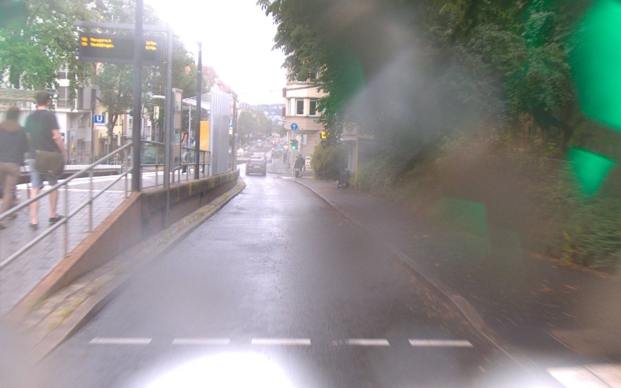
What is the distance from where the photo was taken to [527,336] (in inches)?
261

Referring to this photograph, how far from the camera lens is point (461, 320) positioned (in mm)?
7472

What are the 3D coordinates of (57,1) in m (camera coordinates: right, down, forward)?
(-16.54, -12.02, 48.54)

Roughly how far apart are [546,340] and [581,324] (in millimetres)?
644

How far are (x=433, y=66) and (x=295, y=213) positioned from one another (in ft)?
18.9

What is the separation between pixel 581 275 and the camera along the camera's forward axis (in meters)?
9.43

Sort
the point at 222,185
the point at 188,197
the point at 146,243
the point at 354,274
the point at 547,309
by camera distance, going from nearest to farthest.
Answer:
the point at 547,309 → the point at 354,274 → the point at 146,243 → the point at 188,197 → the point at 222,185

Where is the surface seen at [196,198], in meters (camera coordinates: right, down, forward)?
(-3.26, 0.11, 21.38)

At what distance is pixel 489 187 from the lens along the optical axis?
18.7m

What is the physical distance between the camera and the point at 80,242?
953cm

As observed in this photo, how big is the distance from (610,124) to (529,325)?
5784 millimetres

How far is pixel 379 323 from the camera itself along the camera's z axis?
7254mm

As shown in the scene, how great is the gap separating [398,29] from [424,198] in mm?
9695

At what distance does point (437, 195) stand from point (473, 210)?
12.5 ft

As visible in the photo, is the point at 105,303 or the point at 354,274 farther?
the point at 354,274

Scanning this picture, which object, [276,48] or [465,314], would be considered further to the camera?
[276,48]

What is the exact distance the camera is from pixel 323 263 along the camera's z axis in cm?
1141

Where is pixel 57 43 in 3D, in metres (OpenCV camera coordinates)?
(-16.20, -9.21, 47.60)

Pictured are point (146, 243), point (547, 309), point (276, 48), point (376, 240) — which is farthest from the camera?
point (276, 48)

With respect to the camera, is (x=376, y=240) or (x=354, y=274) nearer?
(x=354, y=274)

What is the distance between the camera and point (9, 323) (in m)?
6.59

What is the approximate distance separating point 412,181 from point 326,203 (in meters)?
3.52

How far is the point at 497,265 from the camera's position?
10431mm
